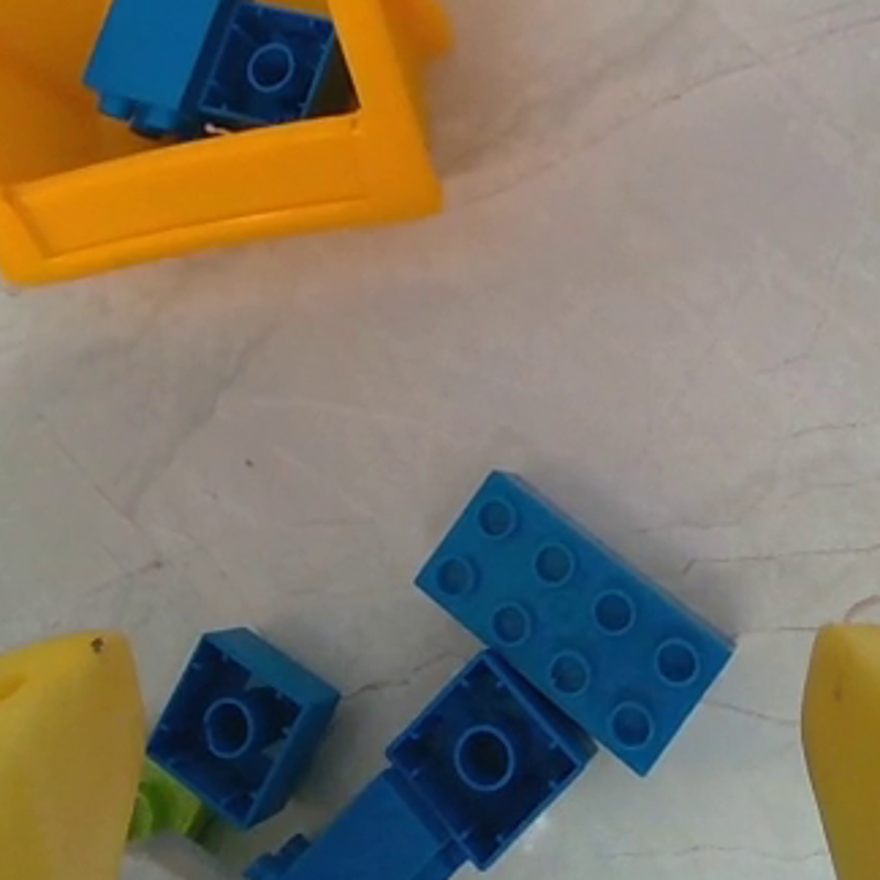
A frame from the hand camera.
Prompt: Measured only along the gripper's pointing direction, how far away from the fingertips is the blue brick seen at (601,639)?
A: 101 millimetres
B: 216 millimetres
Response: A

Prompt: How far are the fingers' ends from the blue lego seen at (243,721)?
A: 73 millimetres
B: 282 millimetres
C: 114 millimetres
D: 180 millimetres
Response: D

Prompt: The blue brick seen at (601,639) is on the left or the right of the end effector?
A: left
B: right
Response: B

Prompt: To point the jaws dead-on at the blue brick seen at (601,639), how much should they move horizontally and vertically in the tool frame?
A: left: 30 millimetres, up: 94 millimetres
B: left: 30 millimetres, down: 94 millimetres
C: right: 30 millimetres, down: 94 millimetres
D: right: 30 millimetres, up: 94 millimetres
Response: C

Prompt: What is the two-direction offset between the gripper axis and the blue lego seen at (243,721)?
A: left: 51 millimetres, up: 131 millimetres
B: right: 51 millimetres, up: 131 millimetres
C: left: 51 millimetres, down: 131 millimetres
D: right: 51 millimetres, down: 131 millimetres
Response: C

